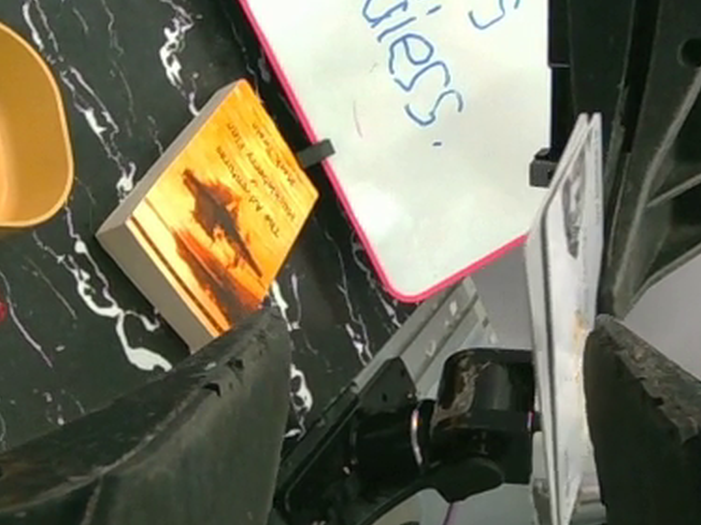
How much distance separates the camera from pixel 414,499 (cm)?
65.1cm.
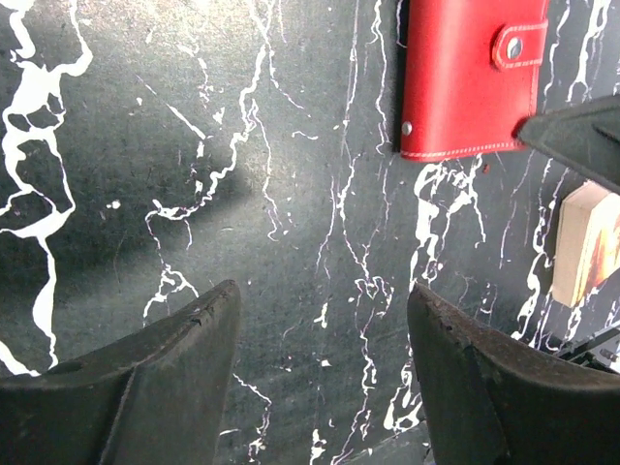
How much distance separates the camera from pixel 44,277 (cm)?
15.6cm.
